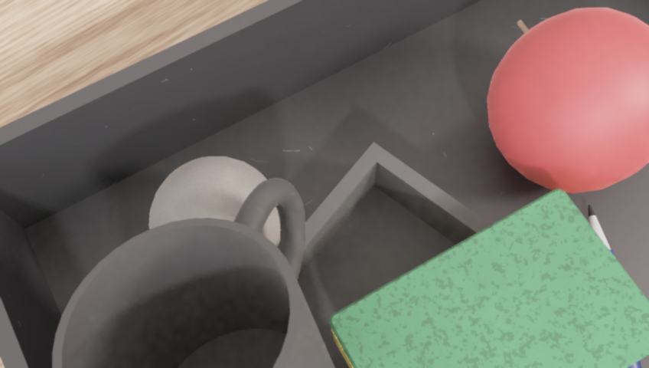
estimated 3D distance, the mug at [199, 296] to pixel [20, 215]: 11.7cm
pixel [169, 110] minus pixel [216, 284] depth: 6.0cm
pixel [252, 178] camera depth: 30.7cm
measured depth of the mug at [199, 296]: 27.1cm
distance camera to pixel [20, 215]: 33.8cm
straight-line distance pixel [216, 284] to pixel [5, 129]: 10.5cm
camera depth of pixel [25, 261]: 32.2cm
